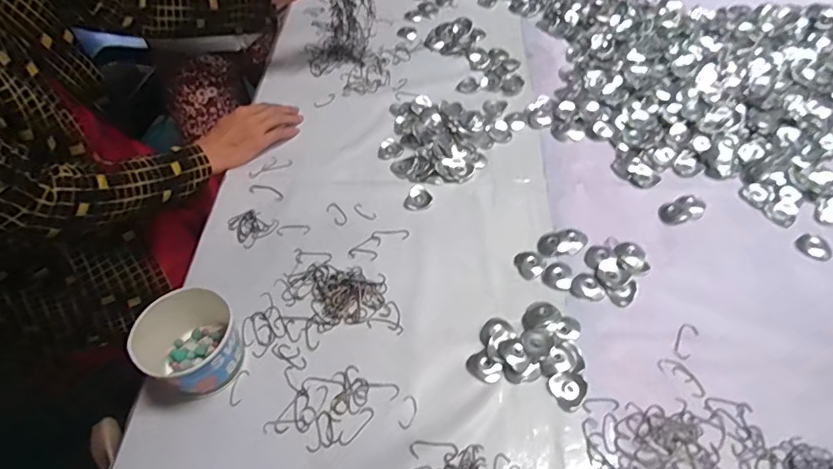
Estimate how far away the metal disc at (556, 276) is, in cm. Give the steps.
Edge pixels: (541, 277), (571, 277)
Physical span ≈ 3.6 cm
Apparent span = 571 - 541 = 30 px
Focal length ≈ 500 px
Distance from the camera = focal length × physical span / apparent span = 500 × 3.6 / 30 = 60.0 cm
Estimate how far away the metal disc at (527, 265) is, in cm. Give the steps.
Edge pixels: (513, 264), (546, 264)
Physical span ≈ 3.9 cm
Apparent span = 546 - 513 = 33 px
Distance from the camera = focal length × physical span / apparent span = 500 × 3.9 / 33 = 59.1 cm
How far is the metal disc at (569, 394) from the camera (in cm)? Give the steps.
Edge pixels: (547, 389), (587, 389)
Physical span ≈ 4.0 cm
Apparent span = 587 - 547 = 40 px
Distance from the camera = focal length × physical span / apparent span = 500 × 4.0 / 40 = 50.0 cm
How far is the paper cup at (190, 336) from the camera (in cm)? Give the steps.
Edge pixels: (126, 347), (244, 347)
Physical span ≈ 11.9 cm
Apparent span = 244 - 126 = 118 px
Distance from the camera = focal length × physical span / apparent span = 500 × 11.9 / 118 = 50.4 cm
